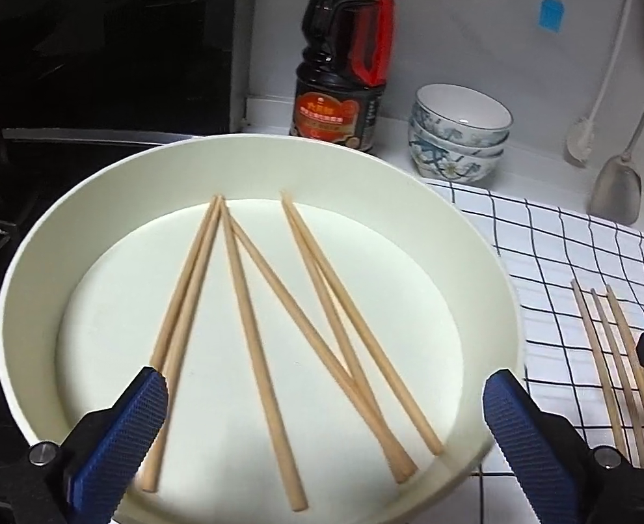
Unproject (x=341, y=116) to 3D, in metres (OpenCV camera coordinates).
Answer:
(0.020, -0.150, 0.394)

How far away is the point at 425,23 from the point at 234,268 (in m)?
0.380

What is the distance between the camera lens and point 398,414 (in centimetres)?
20.6

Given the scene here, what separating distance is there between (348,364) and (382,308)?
0.182ft

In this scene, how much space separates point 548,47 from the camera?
40.3 cm

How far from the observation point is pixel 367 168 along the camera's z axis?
0.305 m

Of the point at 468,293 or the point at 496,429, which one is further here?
the point at 468,293

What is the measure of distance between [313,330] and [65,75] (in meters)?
0.459

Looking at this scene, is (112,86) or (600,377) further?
(112,86)

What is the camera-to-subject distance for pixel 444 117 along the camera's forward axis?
0.378 m

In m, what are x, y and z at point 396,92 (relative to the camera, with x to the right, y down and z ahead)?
(0.096, -0.219, 0.478)

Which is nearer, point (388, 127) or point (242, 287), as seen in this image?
point (242, 287)

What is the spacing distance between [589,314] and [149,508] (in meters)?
0.386

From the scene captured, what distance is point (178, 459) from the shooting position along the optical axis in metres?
0.171

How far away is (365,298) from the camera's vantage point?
10.64 inches

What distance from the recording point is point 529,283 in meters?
0.343

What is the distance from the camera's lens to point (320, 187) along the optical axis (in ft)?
1.068
